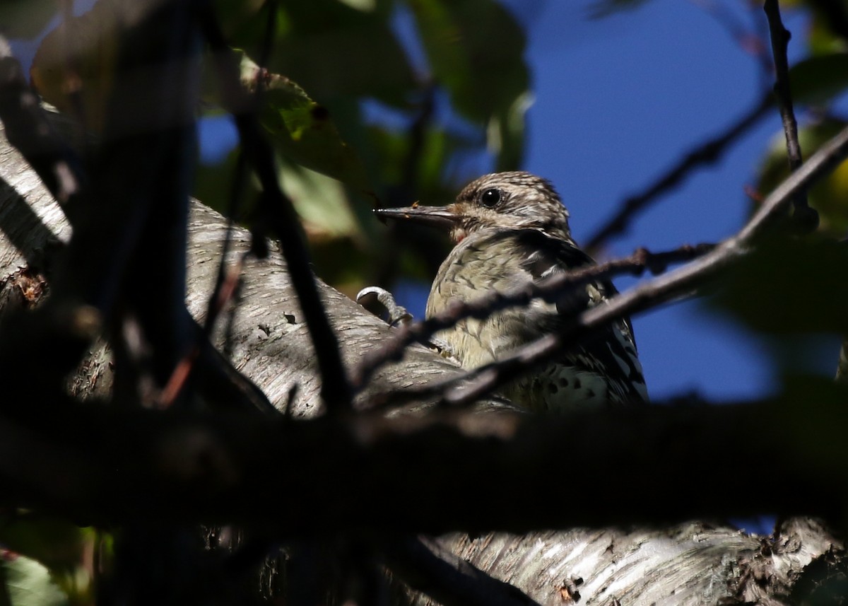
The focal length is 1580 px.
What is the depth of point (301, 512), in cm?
37.1
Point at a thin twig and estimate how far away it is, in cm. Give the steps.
Location: (521, 300)
Edge pixels: (355, 371), (707, 244)
Apparent size = sqrt((707 - 355)^2 + (371 - 244)^2) = 374 px
Physical size: about 10.0 cm
Depth = focal length * physical size / apparent size = 1580 * 10.0 / 374 = 42.2 cm
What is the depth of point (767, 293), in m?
0.35
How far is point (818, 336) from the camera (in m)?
0.35
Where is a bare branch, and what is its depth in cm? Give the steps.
Location: (679, 172)
Edge pixels: (586, 247), (771, 101)
Apparent size = sqrt((771 - 586)^2 + (247 - 101)^2) = 236 px
Physical size: about 7.0 cm
Depth = focal length * physical size / apparent size = 1580 * 7.0 / 236 = 46.9 cm
